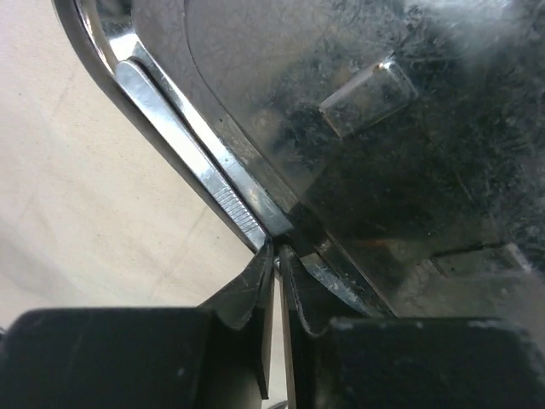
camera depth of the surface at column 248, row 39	10.0 cm
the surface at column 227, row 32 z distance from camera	10.1 cm
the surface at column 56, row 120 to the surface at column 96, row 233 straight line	6.8 cm
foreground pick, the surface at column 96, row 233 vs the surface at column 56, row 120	the surface at column 56, row 120
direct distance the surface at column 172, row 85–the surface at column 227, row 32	3.0 cm
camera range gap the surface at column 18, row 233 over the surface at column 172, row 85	10.5 cm
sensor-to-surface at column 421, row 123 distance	9.5 cm
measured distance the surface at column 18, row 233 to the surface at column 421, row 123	25.4 cm
